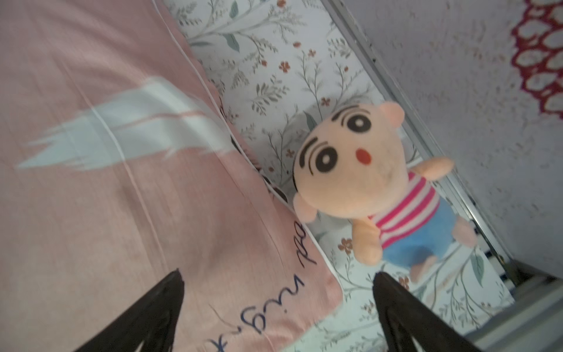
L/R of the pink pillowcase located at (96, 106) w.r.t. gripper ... left
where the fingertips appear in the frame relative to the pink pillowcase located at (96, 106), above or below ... below
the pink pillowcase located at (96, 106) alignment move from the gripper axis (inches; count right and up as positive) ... -4.9, 2.6
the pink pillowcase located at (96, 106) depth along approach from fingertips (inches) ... 2.9
